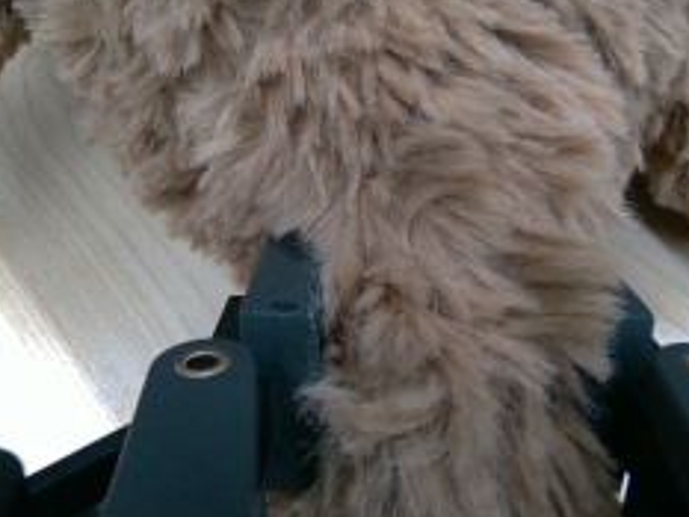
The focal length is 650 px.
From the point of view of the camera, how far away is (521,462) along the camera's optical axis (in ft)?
0.243

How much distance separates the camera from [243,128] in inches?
3.37

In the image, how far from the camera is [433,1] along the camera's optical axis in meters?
0.079

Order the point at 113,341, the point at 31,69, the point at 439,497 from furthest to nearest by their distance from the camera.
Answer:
the point at 31,69 → the point at 113,341 → the point at 439,497

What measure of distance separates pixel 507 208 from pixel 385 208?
0.015 meters

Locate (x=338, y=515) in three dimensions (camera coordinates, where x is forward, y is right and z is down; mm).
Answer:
(76, -1, 30)

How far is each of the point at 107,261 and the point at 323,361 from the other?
0.100 meters

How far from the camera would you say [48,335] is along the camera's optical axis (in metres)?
0.153

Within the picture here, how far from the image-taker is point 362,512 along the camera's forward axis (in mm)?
74

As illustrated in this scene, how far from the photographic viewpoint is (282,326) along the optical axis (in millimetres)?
75

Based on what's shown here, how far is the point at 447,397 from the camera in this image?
0.245 ft

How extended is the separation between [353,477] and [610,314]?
0.036 metres

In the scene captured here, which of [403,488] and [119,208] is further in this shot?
[119,208]

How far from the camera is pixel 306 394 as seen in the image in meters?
0.077

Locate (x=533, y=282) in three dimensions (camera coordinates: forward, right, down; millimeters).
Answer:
(77, 23, 3)

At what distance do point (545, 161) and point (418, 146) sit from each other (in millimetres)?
16

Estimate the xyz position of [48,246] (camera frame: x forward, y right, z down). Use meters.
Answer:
(0.160, -0.073, -0.003)

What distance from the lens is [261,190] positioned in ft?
0.282

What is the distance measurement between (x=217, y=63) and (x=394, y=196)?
0.099ft

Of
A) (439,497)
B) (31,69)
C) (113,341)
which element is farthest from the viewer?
(31,69)

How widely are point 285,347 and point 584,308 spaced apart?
3.6 centimetres

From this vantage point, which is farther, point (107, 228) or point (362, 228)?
point (107, 228)

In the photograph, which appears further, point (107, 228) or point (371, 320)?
point (107, 228)
